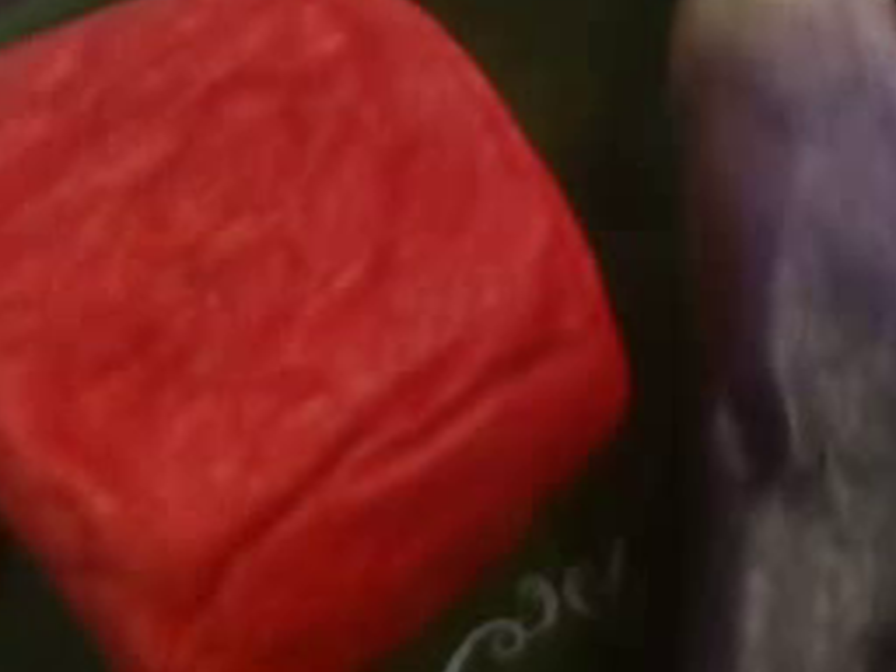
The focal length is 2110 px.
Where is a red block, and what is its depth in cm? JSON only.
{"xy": [225, 267], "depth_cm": 18.6}
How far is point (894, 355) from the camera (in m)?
0.205
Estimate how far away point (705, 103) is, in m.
0.214
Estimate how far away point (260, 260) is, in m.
0.186
